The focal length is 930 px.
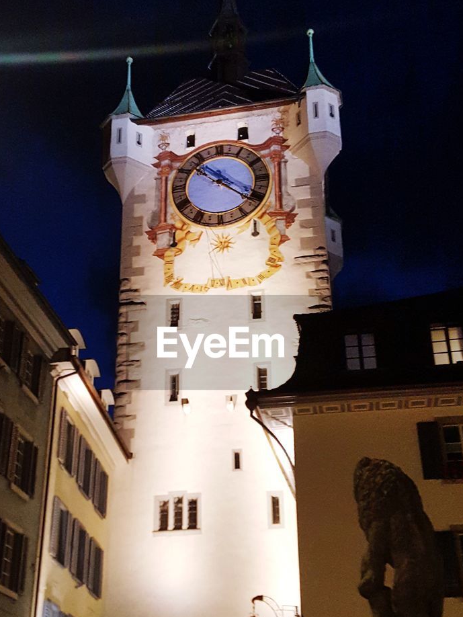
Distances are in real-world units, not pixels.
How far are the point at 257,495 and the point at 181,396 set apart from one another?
4595 mm

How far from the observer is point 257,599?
89.6 ft

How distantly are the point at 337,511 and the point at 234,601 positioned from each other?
9.40 m

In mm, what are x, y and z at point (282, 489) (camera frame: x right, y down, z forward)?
(1683, 5966, 30557)

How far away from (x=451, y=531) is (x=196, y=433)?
1317 centimetres

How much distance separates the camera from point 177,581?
2992 centimetres

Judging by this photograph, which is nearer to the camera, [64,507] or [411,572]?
[411,572]

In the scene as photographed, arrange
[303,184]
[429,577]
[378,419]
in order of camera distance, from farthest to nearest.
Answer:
[303,184], [378,419], [429,577]

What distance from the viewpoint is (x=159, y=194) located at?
3741 cm

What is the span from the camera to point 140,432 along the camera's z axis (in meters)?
32.6

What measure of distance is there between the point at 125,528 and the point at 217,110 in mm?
17614

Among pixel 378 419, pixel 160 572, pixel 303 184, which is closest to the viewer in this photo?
pixel 378 419

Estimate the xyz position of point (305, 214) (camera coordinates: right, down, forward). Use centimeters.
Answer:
(280, -355, 3559)

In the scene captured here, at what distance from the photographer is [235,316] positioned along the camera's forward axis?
34015mm

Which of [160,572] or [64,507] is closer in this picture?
[64,507]

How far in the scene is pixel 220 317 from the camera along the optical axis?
112 ft

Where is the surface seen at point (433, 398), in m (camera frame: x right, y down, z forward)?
(4.76, 2.13, 21.92)

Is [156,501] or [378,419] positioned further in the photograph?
[156,501]

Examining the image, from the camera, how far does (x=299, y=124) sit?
37820 mm

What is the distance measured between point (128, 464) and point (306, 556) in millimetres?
12315

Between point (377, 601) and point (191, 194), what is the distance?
28575mm

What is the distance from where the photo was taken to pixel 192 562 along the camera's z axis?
3010cm

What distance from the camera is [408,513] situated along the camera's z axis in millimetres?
9884
